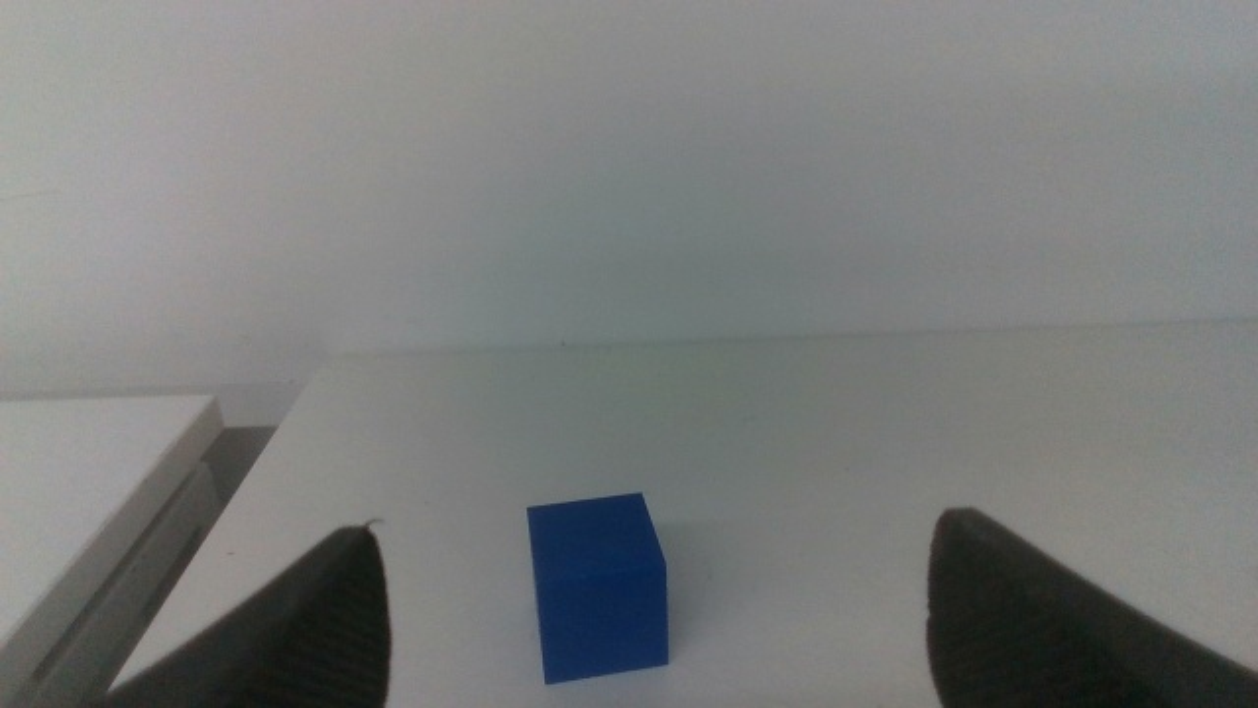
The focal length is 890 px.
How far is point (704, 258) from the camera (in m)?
0.610
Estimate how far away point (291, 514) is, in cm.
45.9
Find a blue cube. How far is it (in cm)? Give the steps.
Location: (596, 587)
Endpoints: (537, 594), (664, 581)
Span in the image = √((664 − 537)² + (594 − 581)²) = 128 px
Physical span ≈ 4.7 cm
Depth = focal length × physical span / span in the image = 890 × 4.7 / 128 = 32.7 cm
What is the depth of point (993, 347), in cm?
61.8
